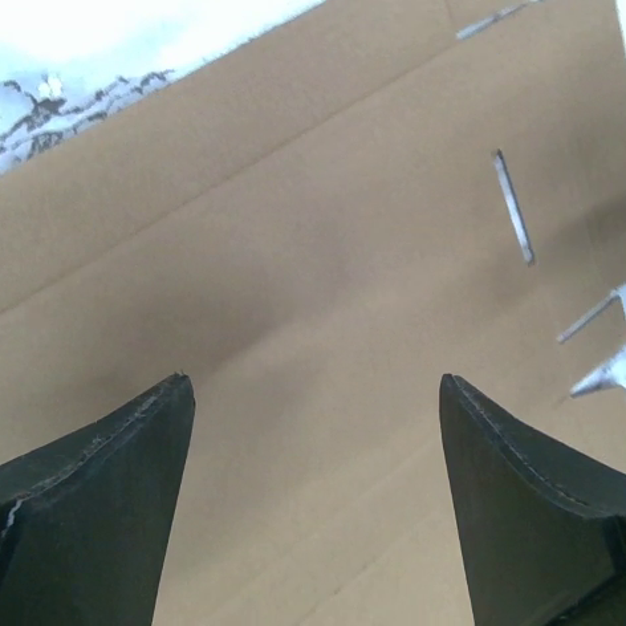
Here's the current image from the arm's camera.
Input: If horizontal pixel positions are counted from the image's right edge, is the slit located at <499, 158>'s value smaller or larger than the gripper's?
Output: smaller
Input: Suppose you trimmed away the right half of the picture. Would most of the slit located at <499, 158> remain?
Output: no
